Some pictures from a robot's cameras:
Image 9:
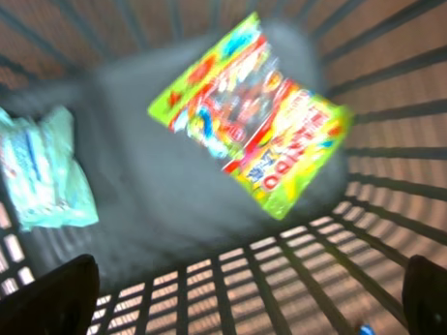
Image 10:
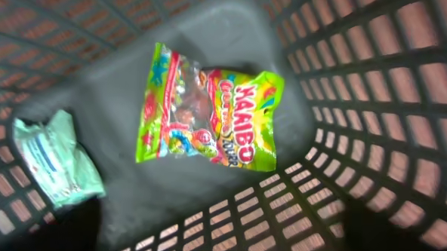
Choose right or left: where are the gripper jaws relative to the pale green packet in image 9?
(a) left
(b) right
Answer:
b
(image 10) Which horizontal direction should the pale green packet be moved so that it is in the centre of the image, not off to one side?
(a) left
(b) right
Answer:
b
